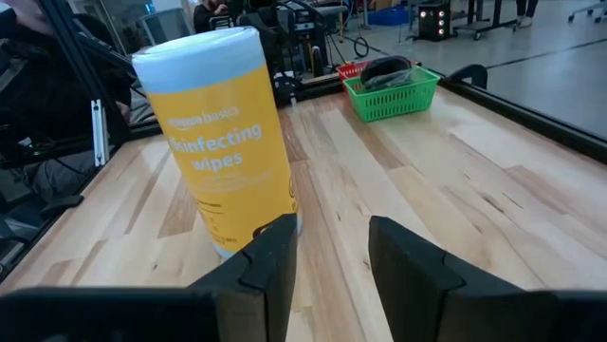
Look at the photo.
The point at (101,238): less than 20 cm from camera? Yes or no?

No

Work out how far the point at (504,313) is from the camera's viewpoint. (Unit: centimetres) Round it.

About 4 cm

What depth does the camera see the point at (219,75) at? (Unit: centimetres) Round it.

About 23 cm

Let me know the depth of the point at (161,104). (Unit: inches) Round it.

About 9 in

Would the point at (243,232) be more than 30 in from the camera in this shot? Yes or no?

No

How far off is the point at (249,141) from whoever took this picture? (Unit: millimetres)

About 259 mm

